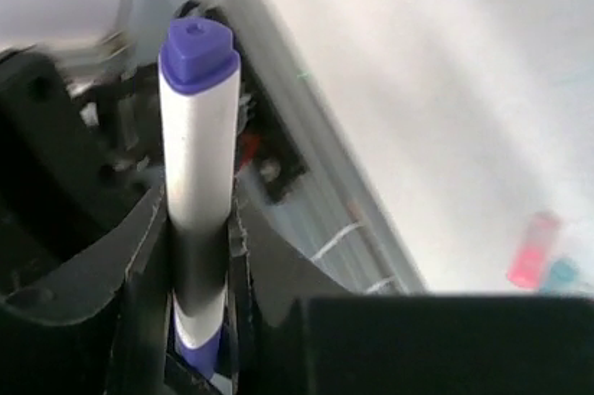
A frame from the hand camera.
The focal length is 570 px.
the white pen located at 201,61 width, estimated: 13 millimeters
